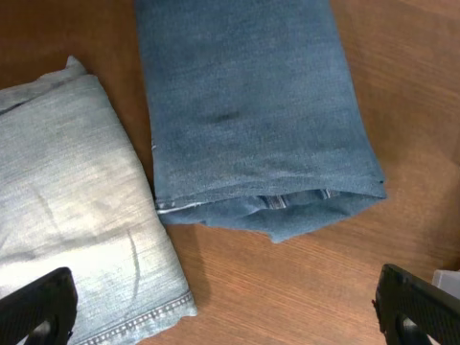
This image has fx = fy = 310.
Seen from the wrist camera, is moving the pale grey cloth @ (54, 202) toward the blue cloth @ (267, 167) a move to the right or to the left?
Right
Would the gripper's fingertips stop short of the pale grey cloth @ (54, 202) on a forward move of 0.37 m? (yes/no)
No
